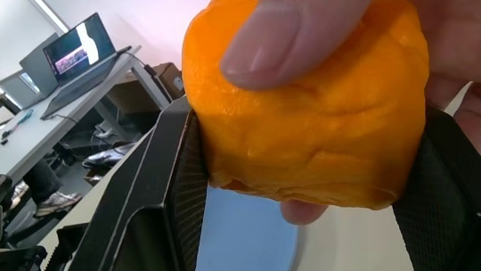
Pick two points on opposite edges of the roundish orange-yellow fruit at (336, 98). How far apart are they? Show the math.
Real span ≈ 5.2 cm
Edge pixels: (182, 75), (424, 112)
Apparent span = √((424 - 182)² + (112 - 75)²) = 245 px
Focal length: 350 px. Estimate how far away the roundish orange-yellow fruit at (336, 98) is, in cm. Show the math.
Depth = focal length × real span / apparent span = 350 × 5.2 / 245 = 7.4 cm
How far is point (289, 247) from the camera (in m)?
0.33
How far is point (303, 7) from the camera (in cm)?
6.3
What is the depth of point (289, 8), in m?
0.06
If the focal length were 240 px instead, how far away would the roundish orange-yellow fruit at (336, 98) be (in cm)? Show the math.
Depth = focal length × real span / apparent span = 240 × 5.2 / 245 = 5.1 cm
